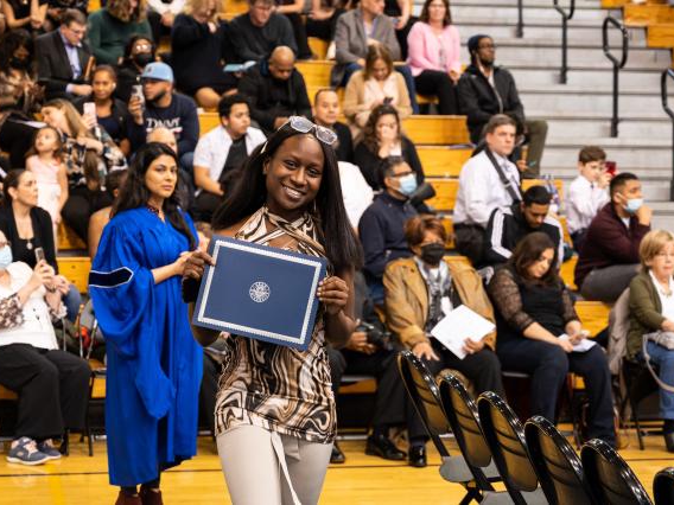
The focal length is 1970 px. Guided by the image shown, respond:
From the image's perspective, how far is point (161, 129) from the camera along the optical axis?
42.1 ft

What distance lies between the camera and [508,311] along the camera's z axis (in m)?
12.0

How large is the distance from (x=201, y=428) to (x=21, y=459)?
1.44 meters

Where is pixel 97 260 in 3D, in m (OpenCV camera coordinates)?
(-1.01, 0.03, 8.28)

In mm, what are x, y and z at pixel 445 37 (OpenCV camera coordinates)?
(912, -1809, 16517)

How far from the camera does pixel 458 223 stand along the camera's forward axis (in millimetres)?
13506

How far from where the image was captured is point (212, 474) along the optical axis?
1048cm

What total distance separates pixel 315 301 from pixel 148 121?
8.64 m

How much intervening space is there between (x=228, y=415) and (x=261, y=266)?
1.36 ft

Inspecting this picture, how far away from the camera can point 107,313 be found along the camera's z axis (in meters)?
8.30

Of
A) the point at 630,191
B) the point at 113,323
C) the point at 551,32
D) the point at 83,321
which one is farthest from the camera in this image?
the point at 551,32

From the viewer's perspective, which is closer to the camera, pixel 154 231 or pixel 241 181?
pixel 241 181

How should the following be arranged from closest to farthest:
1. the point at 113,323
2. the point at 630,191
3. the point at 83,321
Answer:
the point at 113,323 → the point at 83,321 → the point at 630,191

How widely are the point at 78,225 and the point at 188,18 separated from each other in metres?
3.29

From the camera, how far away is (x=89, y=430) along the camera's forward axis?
36.5ft

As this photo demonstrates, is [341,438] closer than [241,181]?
No

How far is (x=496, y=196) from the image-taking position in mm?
13496

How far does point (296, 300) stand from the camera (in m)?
5.31

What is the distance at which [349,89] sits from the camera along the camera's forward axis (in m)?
14.9

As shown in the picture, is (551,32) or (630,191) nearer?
(630,191)

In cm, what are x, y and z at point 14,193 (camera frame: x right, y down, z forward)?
(-191, -35, 1161)

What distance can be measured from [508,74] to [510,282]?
431 centimetres

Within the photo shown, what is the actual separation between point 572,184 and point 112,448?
6.87m
